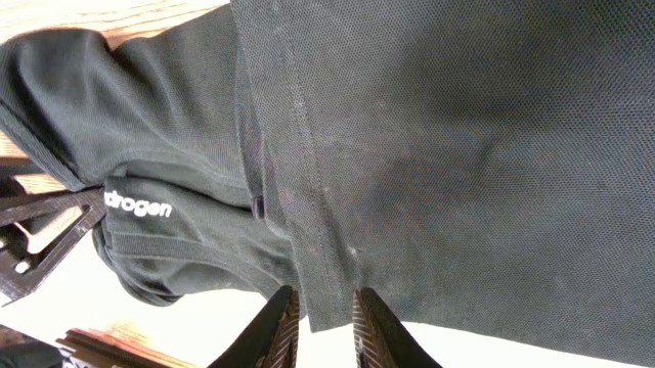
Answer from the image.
Measured against the claw, the shirt at 430,153 lies right.
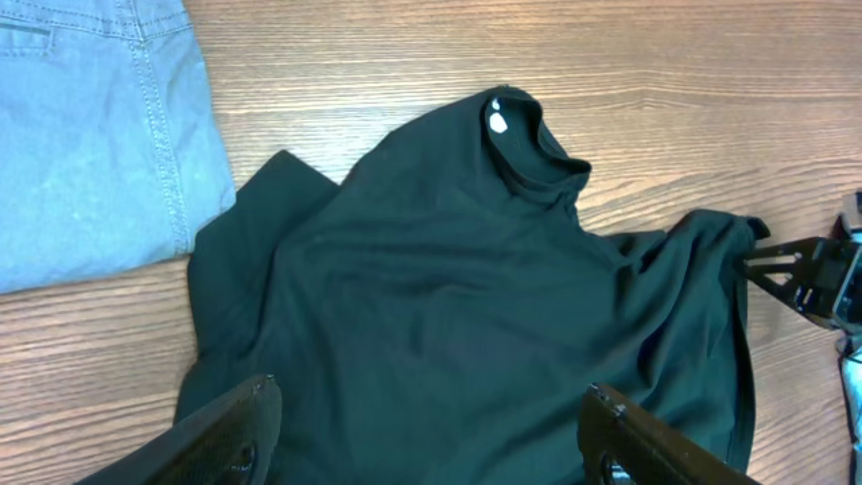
Measured against the claw, the grey-blue garment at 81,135 lies left.
